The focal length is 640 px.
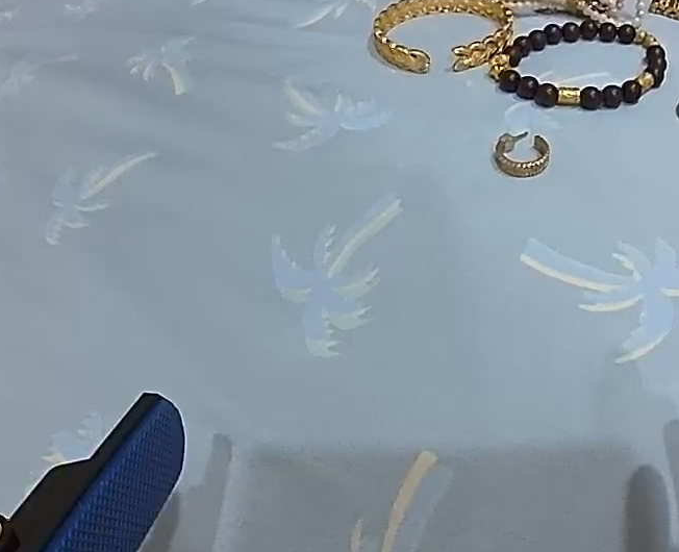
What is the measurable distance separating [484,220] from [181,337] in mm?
93

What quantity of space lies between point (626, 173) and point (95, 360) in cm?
17.0

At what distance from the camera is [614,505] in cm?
12.2

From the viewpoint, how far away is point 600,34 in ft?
0.763

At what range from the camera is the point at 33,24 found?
356mm

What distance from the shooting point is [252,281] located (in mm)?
184

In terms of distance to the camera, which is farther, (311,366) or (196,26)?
(196,26)

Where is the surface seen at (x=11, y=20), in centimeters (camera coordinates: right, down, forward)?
(-23.1, -16.4, 37.3)

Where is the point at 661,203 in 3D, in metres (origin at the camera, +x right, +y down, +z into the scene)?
(0.096, -0.020, 0.173)

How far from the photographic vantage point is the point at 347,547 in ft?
0.428

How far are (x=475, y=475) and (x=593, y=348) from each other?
4.4cm

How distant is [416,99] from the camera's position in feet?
0.746

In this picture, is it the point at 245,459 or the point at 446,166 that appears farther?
the point at 446,166

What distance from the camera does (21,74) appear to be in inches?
12.18

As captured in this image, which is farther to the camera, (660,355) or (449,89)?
(449,89)

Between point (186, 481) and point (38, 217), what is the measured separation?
128 millimetres

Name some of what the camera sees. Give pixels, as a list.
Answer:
- black bead bracelet (585,66)
- gold bangle (413,26)

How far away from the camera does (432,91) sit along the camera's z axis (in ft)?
0.752
